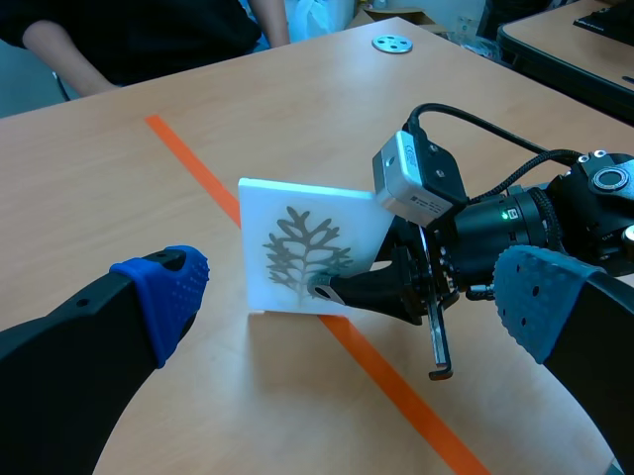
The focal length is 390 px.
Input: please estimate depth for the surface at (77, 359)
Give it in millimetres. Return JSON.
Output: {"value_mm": 72}
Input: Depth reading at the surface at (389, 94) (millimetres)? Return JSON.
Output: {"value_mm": 603}
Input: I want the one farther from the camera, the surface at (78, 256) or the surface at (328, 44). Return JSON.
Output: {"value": "surface at (328, 44)"}
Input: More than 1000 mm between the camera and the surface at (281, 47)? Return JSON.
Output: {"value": false}
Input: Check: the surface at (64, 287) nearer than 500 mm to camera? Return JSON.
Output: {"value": true}
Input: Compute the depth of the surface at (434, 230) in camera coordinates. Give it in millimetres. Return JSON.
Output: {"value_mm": 216}
